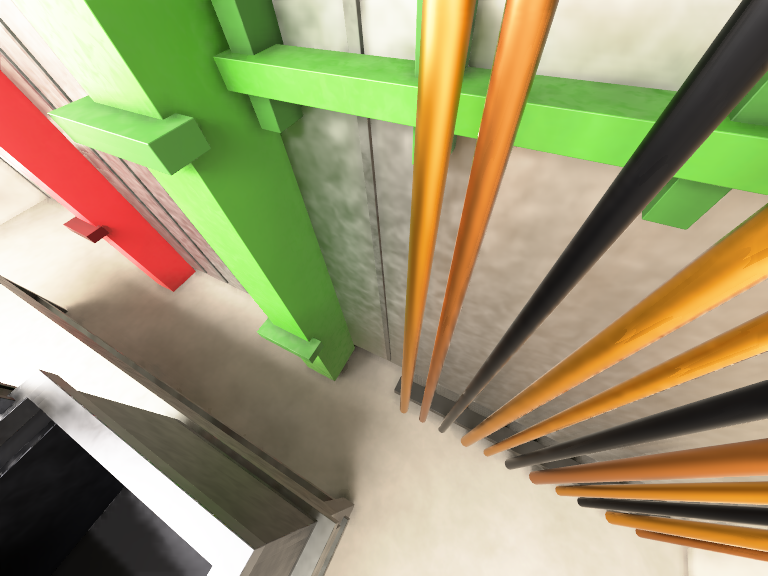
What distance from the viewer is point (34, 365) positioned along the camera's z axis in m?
1.14

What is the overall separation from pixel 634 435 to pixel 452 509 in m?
1.14

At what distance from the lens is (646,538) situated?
1.29 m

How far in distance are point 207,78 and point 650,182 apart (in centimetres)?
75.0

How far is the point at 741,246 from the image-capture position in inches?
11.62

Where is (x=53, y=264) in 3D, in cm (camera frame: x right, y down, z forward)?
(-305.6, -21.7, 261.6)

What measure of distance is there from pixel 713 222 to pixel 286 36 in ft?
2.87

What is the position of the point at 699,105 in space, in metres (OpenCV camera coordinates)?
(0.260, -0.150, 0.233)

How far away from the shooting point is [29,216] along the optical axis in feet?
10.00

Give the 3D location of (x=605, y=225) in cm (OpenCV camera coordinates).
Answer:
(26.5, -7.5, 33.9)

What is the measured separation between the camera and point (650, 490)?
2.932ft

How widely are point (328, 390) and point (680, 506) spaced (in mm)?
1601

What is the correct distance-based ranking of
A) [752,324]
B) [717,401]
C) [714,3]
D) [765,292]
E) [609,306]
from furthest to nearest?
[609,306]
[765,292]
[717,401]
[752,324]
[714,3]

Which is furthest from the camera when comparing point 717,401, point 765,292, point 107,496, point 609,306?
point 107,496

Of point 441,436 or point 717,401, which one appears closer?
point 717,401

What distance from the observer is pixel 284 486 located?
868 millimetres

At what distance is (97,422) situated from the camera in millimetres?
547

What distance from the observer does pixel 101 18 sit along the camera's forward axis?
0.41m

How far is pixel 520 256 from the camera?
0.73 meters

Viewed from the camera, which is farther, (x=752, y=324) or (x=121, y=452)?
(x=121, y=452)

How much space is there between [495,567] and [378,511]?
589 millimetres

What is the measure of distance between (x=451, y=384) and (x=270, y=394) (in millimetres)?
1156
